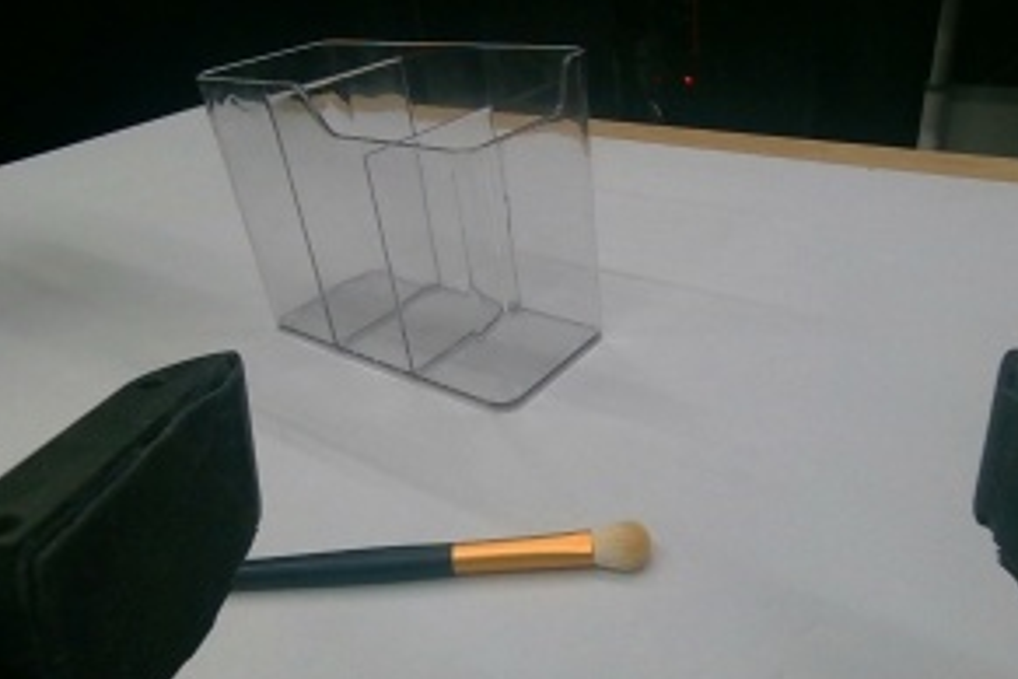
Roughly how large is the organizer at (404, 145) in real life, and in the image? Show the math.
Real span: about 12.4 cm
Edges: (390, 42), (412, 374)
Apparent span = sqrt((412 - 390)^2 + (374 - 42)^2) = 333 px
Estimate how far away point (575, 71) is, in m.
0.23
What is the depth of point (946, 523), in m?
0.19
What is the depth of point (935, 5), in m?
1.50
